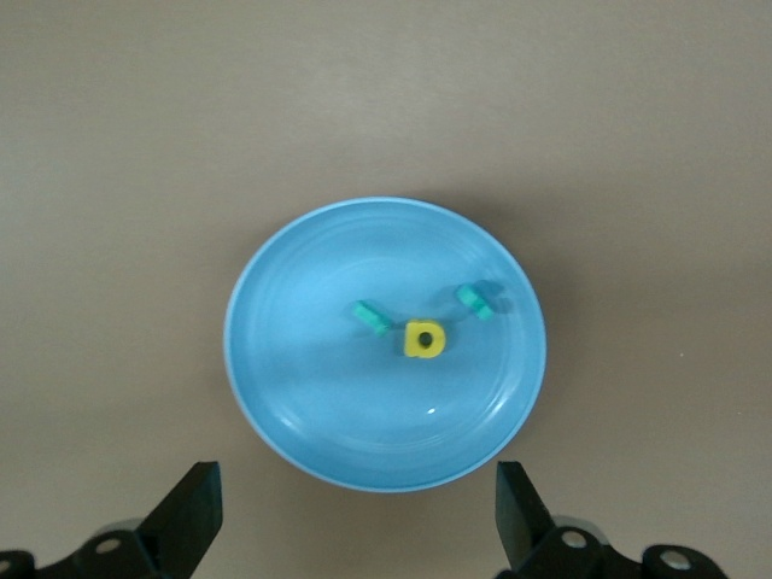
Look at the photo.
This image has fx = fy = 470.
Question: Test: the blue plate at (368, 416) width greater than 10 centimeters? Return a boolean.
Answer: true

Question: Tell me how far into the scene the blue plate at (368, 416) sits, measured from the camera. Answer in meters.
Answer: 0.321

